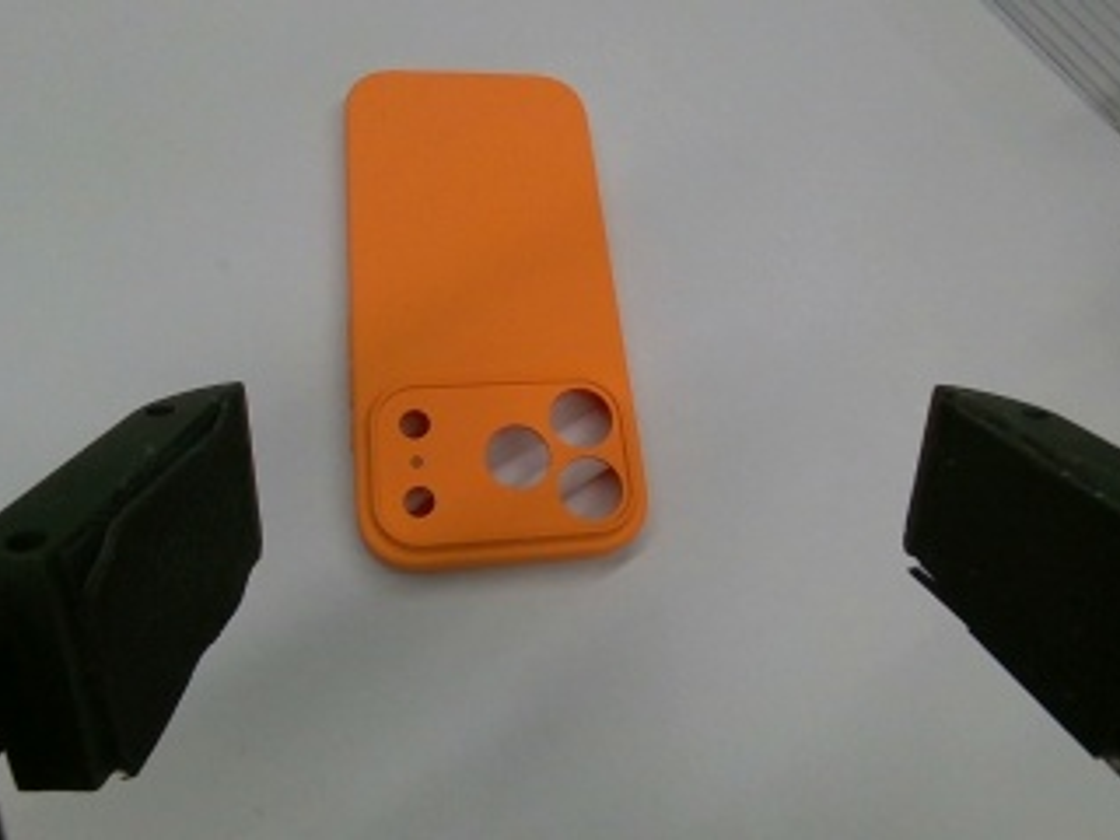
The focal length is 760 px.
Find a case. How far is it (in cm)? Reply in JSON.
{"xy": [484, 316], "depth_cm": 21.0}
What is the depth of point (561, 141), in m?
0.235
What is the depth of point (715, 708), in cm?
19.6
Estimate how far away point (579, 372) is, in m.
0.209
